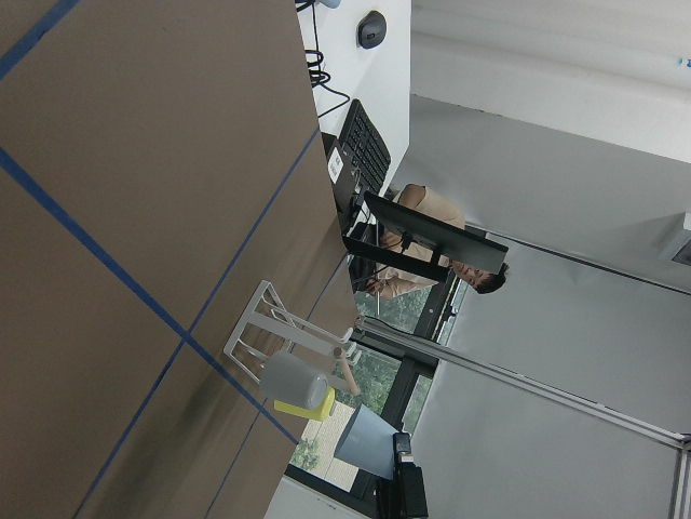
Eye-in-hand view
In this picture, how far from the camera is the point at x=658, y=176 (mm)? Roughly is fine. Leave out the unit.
2189

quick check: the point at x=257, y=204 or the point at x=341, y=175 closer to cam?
point at x=257, y=204

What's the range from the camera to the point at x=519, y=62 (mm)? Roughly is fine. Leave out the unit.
2385

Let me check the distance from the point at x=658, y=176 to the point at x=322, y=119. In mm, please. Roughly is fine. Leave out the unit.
1807

